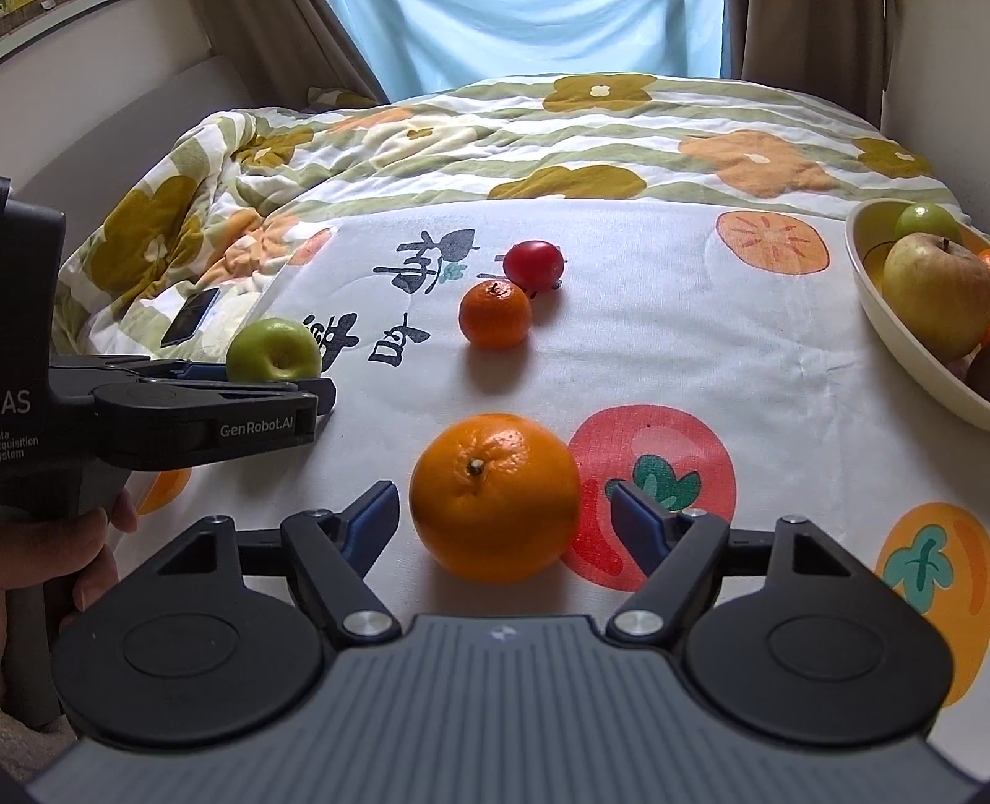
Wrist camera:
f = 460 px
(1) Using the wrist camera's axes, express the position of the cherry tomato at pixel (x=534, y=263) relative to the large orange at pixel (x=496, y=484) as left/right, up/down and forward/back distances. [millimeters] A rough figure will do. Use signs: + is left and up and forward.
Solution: [-20, 92, 127]
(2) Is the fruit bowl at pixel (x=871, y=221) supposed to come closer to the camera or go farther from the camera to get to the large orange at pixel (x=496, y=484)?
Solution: closer
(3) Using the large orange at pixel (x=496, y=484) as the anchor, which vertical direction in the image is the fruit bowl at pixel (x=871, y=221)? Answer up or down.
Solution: up
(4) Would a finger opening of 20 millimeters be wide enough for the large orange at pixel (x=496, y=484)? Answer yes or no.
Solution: no
